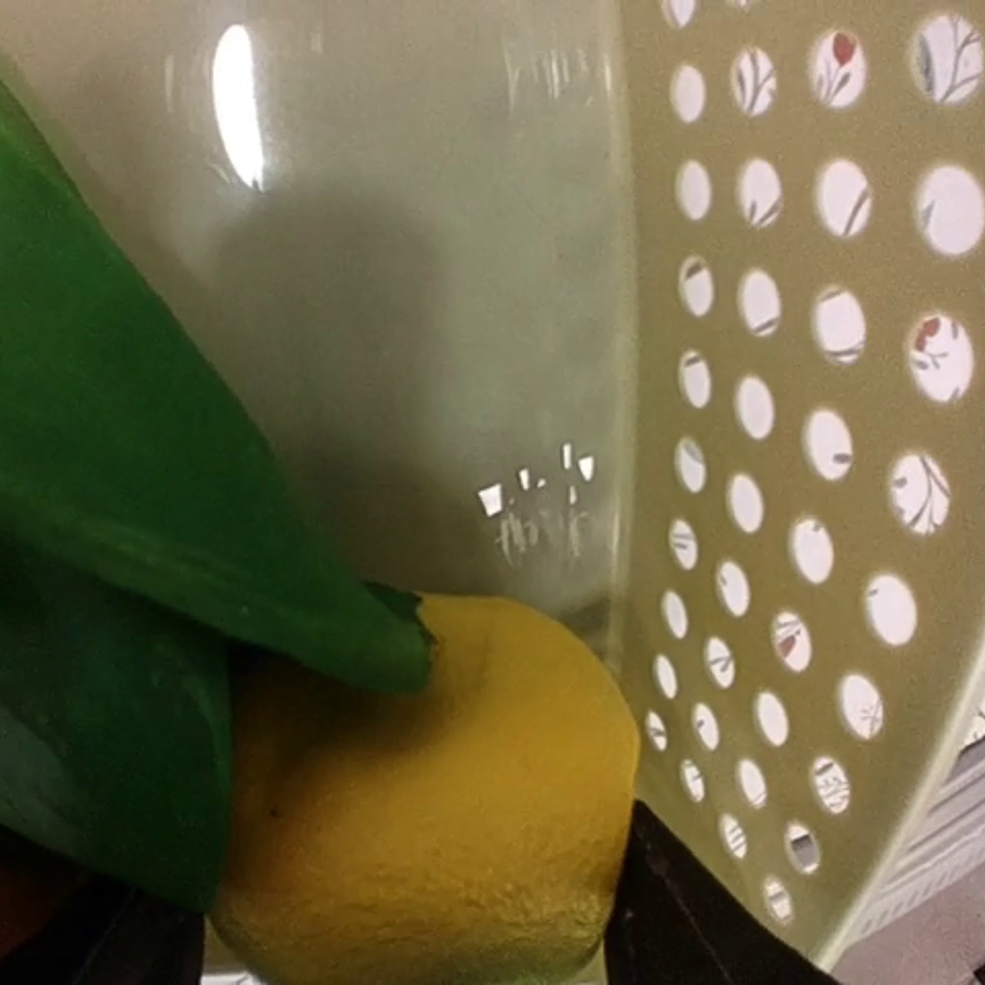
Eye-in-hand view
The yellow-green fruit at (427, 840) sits 2.5 cm from the gripper's fingertips.
